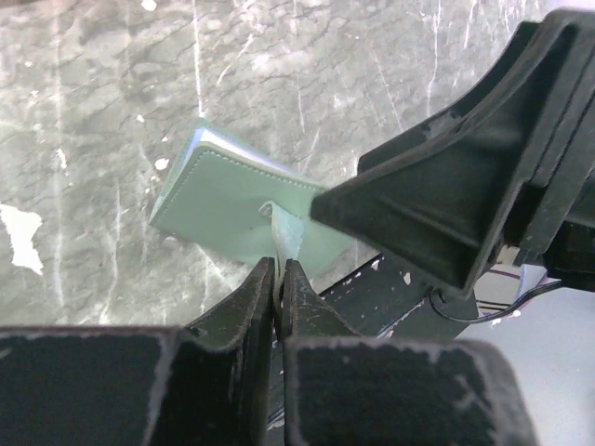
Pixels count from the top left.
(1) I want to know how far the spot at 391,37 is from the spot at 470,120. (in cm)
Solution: 22.8
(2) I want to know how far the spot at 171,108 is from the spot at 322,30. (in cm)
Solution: 13.5
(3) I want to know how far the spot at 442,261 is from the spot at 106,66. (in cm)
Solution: 20.8
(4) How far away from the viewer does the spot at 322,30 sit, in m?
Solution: 0.278
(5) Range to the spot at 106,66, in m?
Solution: 0.206
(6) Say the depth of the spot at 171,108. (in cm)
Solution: 22.5
